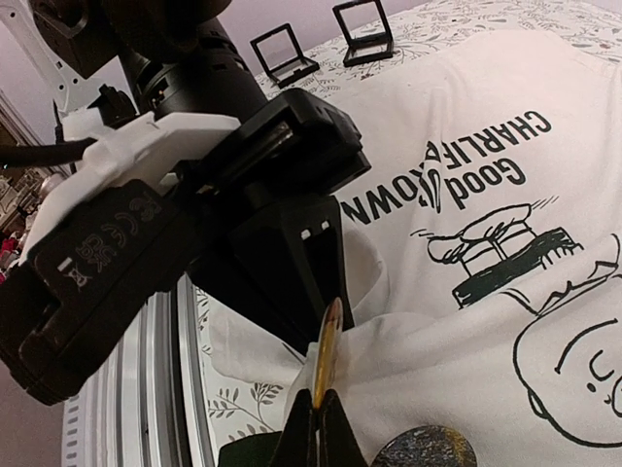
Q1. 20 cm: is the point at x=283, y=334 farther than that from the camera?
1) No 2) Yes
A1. 1

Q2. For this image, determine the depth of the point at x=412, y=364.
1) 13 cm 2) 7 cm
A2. 1

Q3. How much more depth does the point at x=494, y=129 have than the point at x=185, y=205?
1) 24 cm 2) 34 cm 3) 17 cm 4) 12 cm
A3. 4

